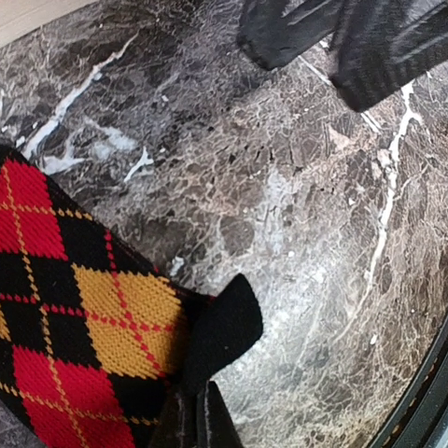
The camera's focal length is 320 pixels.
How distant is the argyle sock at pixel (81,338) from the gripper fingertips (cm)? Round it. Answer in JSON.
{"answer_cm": 4}
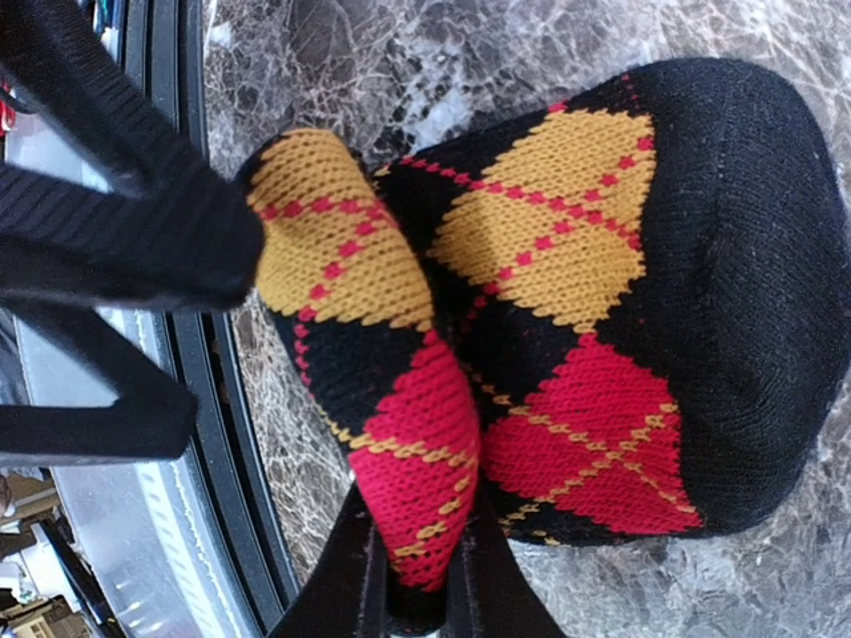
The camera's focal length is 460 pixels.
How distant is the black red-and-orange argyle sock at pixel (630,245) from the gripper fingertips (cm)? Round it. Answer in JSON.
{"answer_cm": 5}
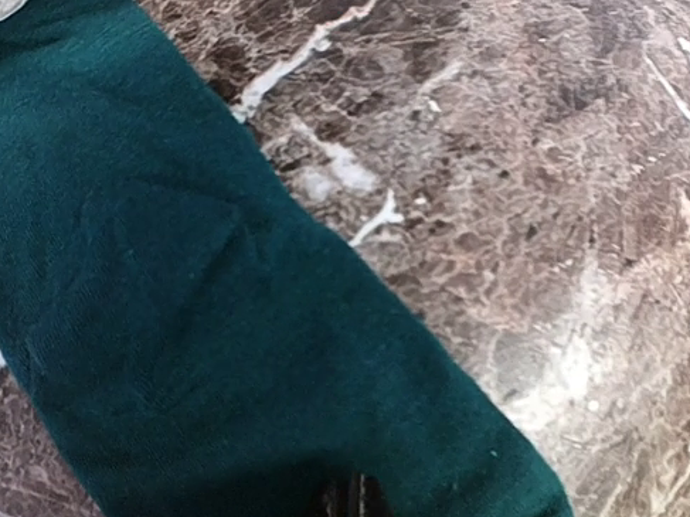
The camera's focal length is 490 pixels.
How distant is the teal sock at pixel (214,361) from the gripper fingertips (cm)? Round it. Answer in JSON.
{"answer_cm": 4}
